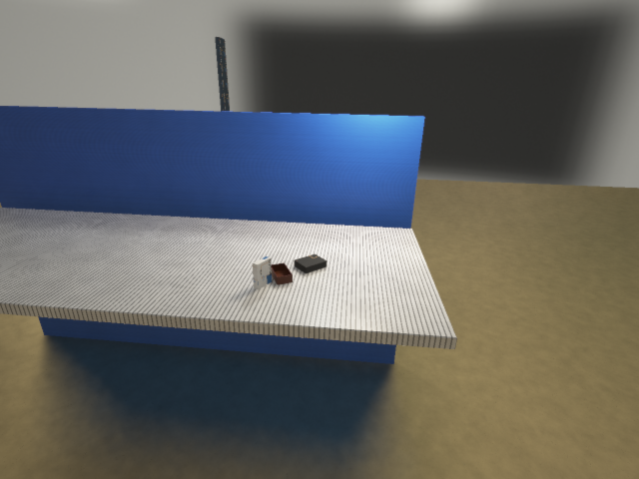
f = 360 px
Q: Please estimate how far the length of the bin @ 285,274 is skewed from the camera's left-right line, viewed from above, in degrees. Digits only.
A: 69
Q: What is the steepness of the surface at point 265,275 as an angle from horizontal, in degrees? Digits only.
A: 90
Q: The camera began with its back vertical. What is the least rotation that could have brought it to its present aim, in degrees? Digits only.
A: 22
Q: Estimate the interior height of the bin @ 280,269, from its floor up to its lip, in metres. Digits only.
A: 0.020
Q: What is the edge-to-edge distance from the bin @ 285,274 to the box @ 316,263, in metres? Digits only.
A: 0.034
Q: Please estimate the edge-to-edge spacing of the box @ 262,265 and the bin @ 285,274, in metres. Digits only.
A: 0.009
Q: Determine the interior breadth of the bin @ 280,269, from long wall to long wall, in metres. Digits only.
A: 0.036
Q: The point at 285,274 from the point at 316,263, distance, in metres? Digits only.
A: 0.088
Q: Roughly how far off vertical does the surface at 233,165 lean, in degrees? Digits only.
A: 0
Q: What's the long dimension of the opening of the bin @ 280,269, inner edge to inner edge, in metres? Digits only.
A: 0.069
